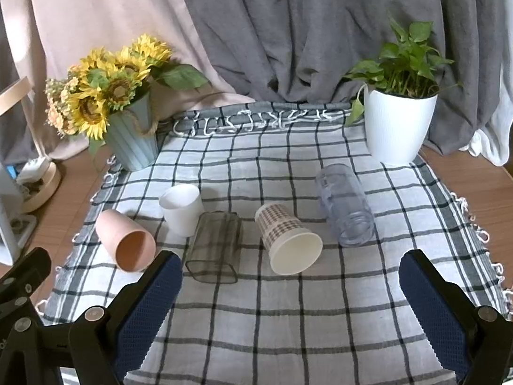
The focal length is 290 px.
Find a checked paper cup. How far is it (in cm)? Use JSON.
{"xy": [288, 238], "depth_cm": 34.5}
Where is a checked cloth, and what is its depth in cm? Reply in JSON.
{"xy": [286, 342], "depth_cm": 30.3}
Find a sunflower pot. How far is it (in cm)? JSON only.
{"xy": [133, 136], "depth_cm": 52.4}
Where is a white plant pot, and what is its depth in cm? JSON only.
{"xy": [398, 124], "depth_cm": 47.6}
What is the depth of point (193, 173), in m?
0.561
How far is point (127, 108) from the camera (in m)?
0.473
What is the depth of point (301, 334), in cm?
31.1
